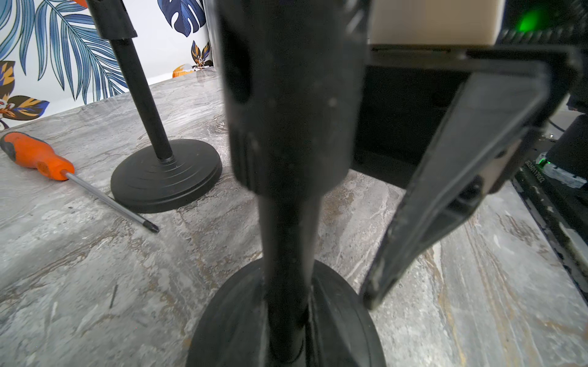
What depth does the camera see the point at (498, 354) at? Report lengths in meters. -> The estimated depth of the point at (498, 354) from the camera is 0.125 m.
hey which is further back, the point at (318, 307) or the point at (179, 19) -> Comparing the point at (318, 307) with the point at (179, 19), the object at greater depth is the point at (179, 19).
What's the depth to the point at (89, 217)? Report lengths in meters. -> The point at (89, 217) is at a depth of 0.194 m.
how far away is the point at (463, 318) from the camera in this shot
Report lengths in meters. -> The point at (463, 318) lies at roughly 0.139 m from the camera.
Tell me the distance between the camera and the point at (52, 282). Report lengths in meters. -> The point at (52, 282) appears at a camera distance of 0.149 m.
Where along the depth axis is the point at (112, 136), counting from the camera? Report lengths in meters. -> The image puts the point at (112, 136) at a depth of 0.310 m.
